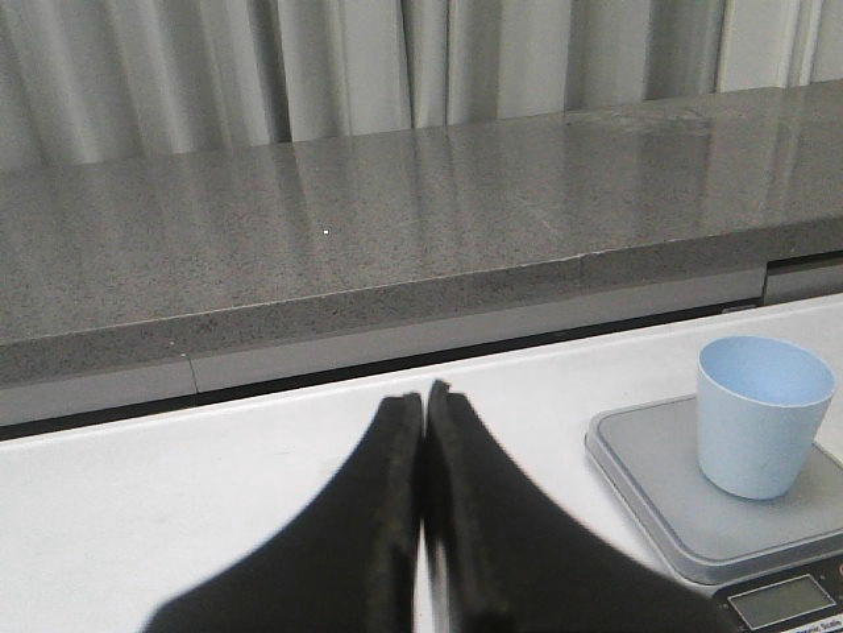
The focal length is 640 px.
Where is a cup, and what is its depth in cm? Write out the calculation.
Location: (763, 416)
Edge pixels: (758, 500), (769, 337)
Size in the image = √((769 − 758)² + (500 − 337)²) = 163 px
Actual size ≈ 10.2 cm
Depth = focal length × actual size / size in the image = 640 × 10.2 / 163 = 40.0 cm
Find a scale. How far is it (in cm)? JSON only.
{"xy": [659, 495], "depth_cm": 42.1}
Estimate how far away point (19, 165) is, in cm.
105.6
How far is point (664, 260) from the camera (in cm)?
64.1
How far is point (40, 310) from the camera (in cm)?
59.0
